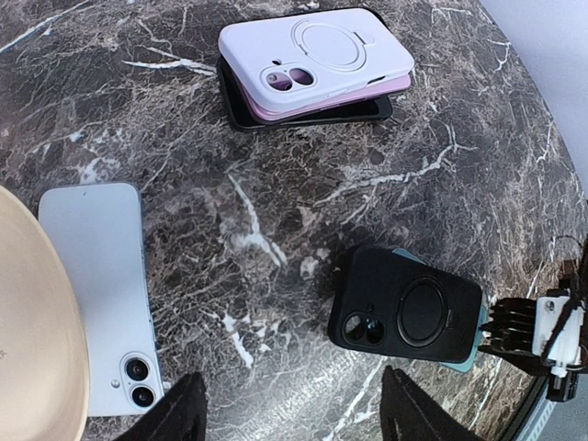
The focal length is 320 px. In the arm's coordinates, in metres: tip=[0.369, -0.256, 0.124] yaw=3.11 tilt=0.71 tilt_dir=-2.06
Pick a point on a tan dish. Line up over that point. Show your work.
Tan dish: pixel (43, 349)
Going straight down, the gripper lands at: (232, 339)
Gap right in the image ≈ -0.123 m
Gap up in the image ≈ -0.011 m
Image right, in the arm's axes = (cos(yaw), sin(yaw)) = (cos(3.11), sin(3.11)) = (-1.000, 0.032)
Image up, in the arm's axes = (-sin(yaw), cos(yaw)) = (-0.032, -1.000)
Move = gap right · image right + gap up · image up = -0.123 · (-1.000, 0.032) + (-0.011) · (-0.032, -1.000) = (0.123, 0.007) m
Goal = tip + move = (0.369, -0.256) + (0.123, 0.007) = (0.492, -0.249) m
Length of the move = √(0.123² + 0.007²) = 0.123 m
Lined up to begin with (within 0.02 m)? 0.123 ≥ 0.02, so no
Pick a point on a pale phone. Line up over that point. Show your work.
Pale phone: pixel (90, 222)
Going straight down, the gripper lands at: (232, 339)
Gap right in the image ≈ -0.092 m
Gap up in the image ≈ 0.069 m
Image right, in the arm's axes = (cos(yaw), sin(yaw)) = (cos(3.11), sin(3.11)) = (-1.000, 0.032)
Image up, in the arm's axes = (-sin(yaw), cos(yaw)) = (-0.032, -1.000)
Move = gap right · image right + gap up · image up = -0.092 · (-1.000, 0.032) + 0.069 · (-0.032, -1.000) = (0.090, -0.072) m
Goal = tip + move = (0.369, -0.256) + (0.090, -0.072) = (0.459, -0.328) m
Length of the move = √(0.090² + (-0.072)²) = 0.115 m
Lined up to begin with (within 0.02 m)? 0.115 ≥ 0.02, so no
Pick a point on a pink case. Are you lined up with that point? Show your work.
Pink case: pixel (397, 84)
Going straight down, the gripper lands at: (232, 339)
Gap right in the image ≈ 0.116 m
Gap up in the image ≈ 0.186 m
Image right, in the arm's axes = (cos(yaw), sin(yaw)) = (cos(3.11), sin(3.11)) = (-1.000, 0.032)
Image up, in the arm's axes = (-sin(yaw), cos(yaw)) = (-0.032, -1.000)
Move = gap right · image right + gap up · image up = 0.116 · (-1.000, 0.032) + 0.186 · (-0.032, -1.000) = (-0.122, -0.182) m
Goal = tip + move = (0.369, -0.256) + (-0.122, -0.182) = (0.247, -0.438) m
Length of the move = √((-0.122)² + (-0.182)²) = 0.219 m
Lined up (within 0.02 m)? 0.219 ≥ 0.02, so no
